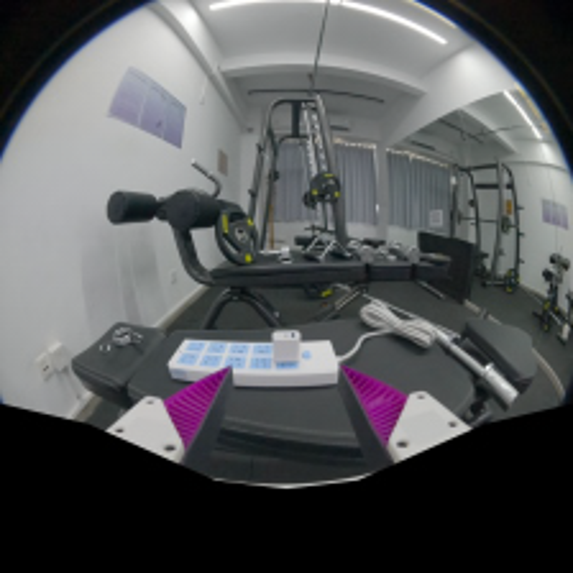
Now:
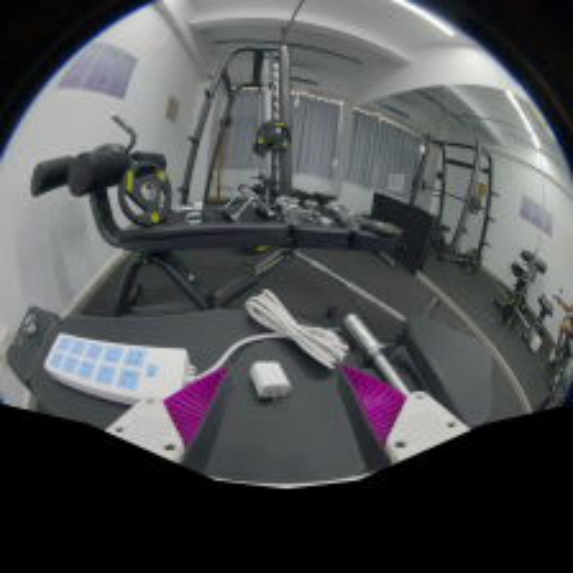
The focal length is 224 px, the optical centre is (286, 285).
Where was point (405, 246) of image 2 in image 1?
[451, 278]
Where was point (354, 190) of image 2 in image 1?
[398, 233]
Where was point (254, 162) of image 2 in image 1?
[303, 214]
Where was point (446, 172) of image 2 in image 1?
[477, 198]
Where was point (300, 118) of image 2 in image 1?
[339, 167]
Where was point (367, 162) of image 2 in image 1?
[406, 203]
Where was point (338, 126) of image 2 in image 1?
[375, 170]
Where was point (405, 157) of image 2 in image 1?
[439, 191]
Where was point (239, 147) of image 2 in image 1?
[287, 200]
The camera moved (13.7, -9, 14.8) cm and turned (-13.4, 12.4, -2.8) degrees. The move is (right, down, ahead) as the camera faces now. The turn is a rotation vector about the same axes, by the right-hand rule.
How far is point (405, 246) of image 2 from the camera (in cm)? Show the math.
In image 1: (451, 278)
Lens distortion: too large to triangulate
Depth by eye ≈ 227.2 cm
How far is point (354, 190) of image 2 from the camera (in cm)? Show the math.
In image 1: (398, 233)
Lens distortion: too large to triangulate
Depth by eye ≈ 435.3 cm
